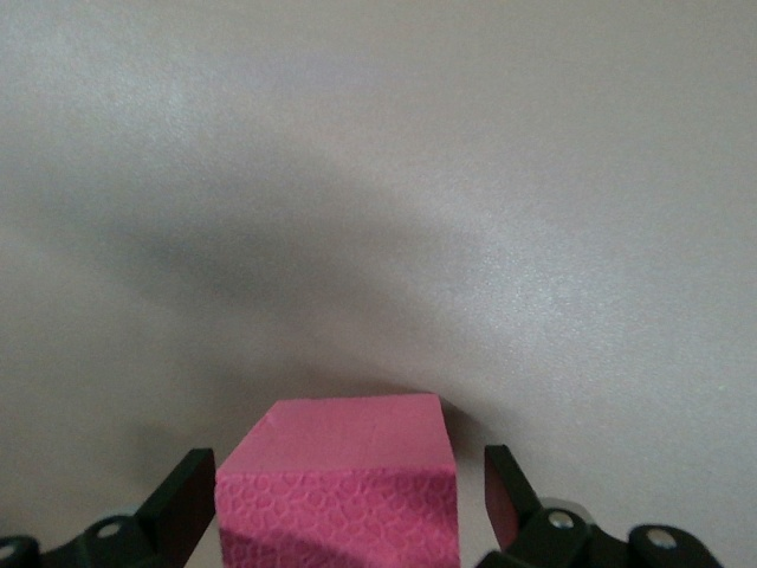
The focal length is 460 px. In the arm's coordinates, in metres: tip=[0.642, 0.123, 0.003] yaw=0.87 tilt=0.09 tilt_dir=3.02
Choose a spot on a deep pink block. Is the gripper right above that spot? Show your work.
Deep pink block: pixel (337, 497)
Where the gripper would land: (351, 452)
Offset right in the image ≈ 0.002 m
Offset up in the image ≈ 0.011 m (measured parallel to the ground, though from here the point appears below the landing spot)
Image right, in the arm's axes = (cos(yaw), sin(yaw)) = (cos(0.87), sin(0.87)) = (0.645, 0.764)
Image up, in the arm's axes = (-sin(yaw), cos(yaw)) = (-0.764, 0.645)
Move = offset right × image right + offset up × image up = 0.002 × (0.645, 0.764) + 0.011 × (-0.764, 0.645) = (-0.007, 0.009) m
New position = tip + move = (0.642, 0.123) + (-0.007, 0.009) = (0.635, 0.132) m
Length of the move = √((-0.007)² + 0.009²) = 0.011 m
Lined up (within 0.02 m)? 0.011 < 0.02, so yes
